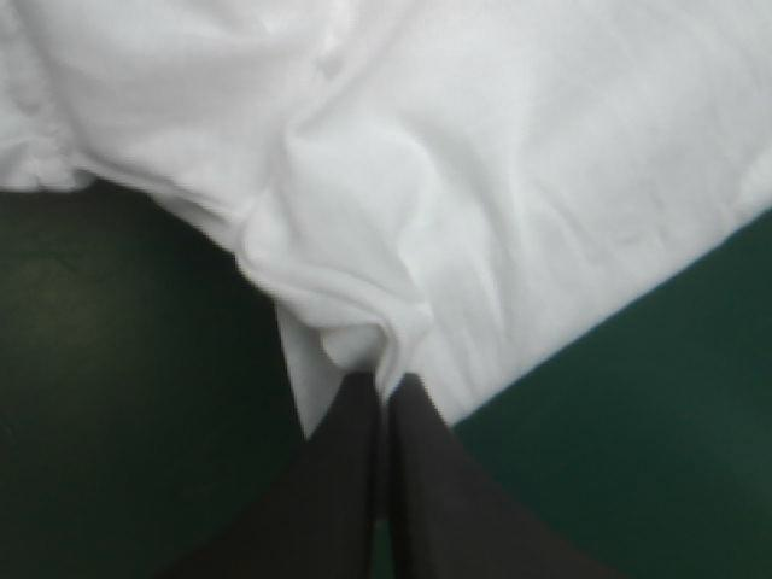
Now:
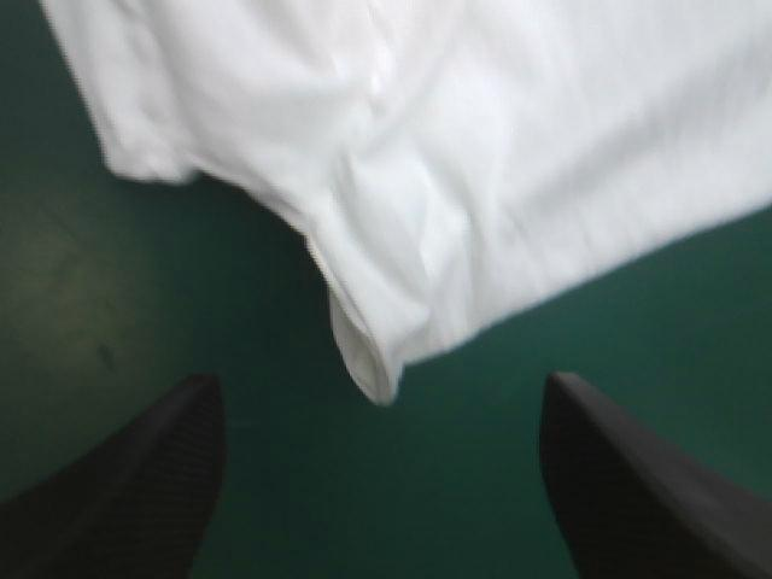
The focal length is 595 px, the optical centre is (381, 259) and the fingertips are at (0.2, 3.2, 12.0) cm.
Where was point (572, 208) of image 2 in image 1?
[640, 187]
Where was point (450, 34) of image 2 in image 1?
out of view
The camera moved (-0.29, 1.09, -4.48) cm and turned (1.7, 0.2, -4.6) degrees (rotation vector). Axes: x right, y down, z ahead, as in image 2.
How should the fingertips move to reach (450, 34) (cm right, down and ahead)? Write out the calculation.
In image 1: out of view, so can't triangulate
Depth by eye: about 17.0 cm
Right of the camera = (x - centre x) * depth / focal length = (450 - 381) * 17.0 / 595 = 2.0 cm
Down from the camera = (y - centre y) * depth / focal length = (34 - 259) * 17.0 / 595 = -6.4 cm
Offset = (right, down, depth) - fingertips = (2.0, -6.4, 17.0) - (0.2, 3.2, 12.0) = (1.8, -9.6, 5.0) cm
Would the fingertips close on that exact spot? no
